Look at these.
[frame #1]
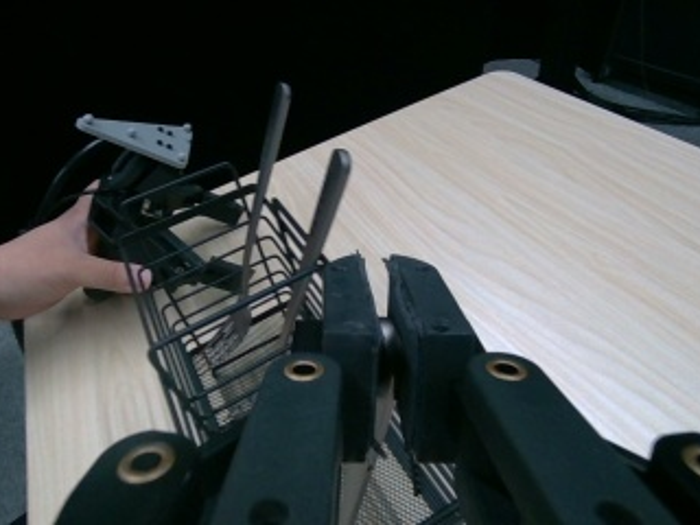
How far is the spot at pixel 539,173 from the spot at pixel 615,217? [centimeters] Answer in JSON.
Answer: {"result_cm": 8.3}
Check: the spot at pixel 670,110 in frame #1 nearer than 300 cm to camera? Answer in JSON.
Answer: {"result": true}
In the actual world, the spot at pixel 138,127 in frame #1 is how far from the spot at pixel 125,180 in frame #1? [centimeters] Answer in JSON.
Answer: {"result_cm": 3.8}
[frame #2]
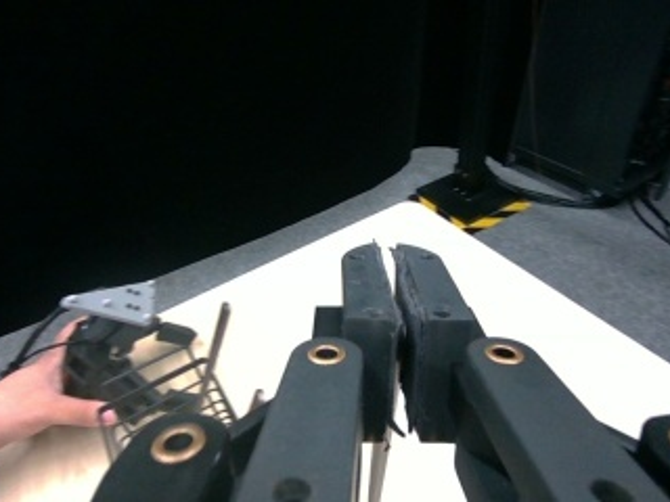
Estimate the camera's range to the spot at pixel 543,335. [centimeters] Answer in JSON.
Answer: {"result_cm": 49.6}
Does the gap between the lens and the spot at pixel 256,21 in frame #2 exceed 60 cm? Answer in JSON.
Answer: {"result": true}
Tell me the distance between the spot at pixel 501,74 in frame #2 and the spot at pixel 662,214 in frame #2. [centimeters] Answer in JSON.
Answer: {"result_cm": 77.2}
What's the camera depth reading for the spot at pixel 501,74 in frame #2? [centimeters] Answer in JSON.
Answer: {"result_cm": 159.1}
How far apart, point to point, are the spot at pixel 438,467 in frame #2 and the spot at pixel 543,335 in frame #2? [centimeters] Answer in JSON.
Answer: {"result_cm": 19.7}
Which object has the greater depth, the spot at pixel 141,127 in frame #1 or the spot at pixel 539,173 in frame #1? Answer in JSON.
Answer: {"result": "spot at pixel 539,173 in frame #1"}
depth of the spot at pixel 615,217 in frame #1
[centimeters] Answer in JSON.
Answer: {"result_cm": 39.3}
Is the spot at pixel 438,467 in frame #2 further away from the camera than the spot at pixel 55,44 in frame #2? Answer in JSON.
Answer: {"result": false}
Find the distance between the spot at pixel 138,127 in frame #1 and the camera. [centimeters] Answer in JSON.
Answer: {"result_cm": 32.6}
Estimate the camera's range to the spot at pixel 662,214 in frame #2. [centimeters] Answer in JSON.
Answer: {"result_cm": 160.0}
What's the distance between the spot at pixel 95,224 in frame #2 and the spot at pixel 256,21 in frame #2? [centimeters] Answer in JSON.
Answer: {"result_cm": 63.0}
